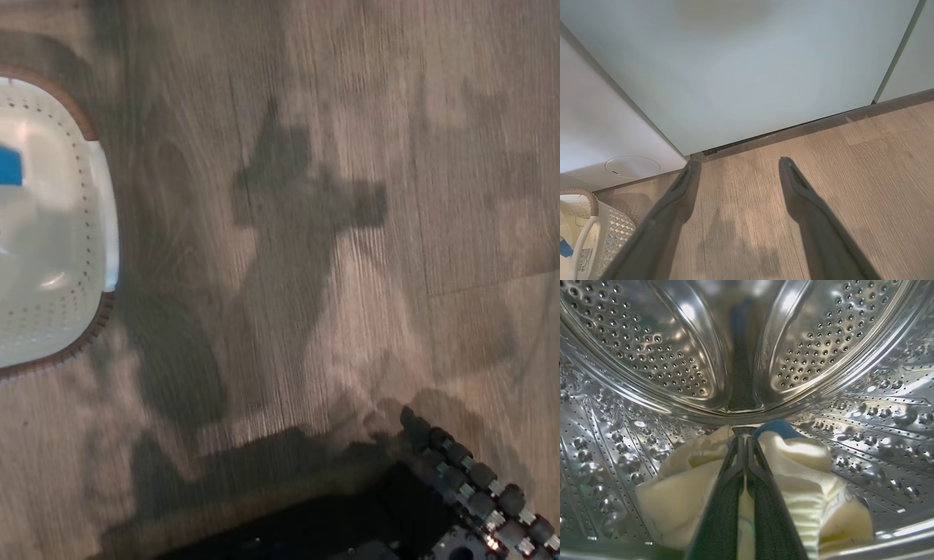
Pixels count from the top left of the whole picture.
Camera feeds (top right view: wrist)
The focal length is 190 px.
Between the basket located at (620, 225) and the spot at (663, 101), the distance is 28.4 centimetres.
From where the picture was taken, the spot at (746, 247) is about 38.0 centimetres away.
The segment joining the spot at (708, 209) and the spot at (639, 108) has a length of 26.4 centimetres.
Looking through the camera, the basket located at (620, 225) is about 37.5 centimetres away.
